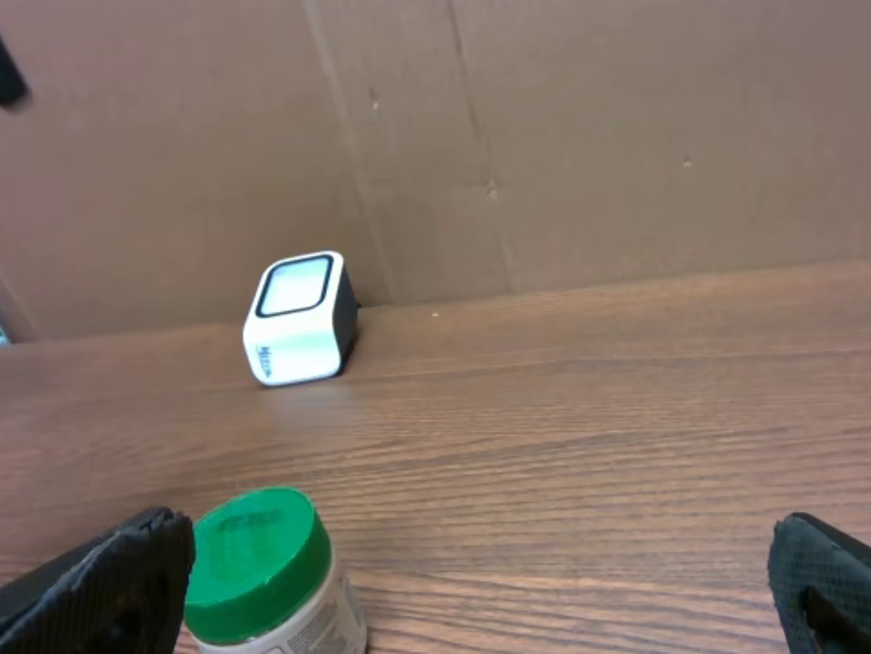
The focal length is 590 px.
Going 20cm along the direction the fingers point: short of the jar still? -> no
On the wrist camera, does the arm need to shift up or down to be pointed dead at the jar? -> down
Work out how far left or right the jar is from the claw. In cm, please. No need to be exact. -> left 9cm
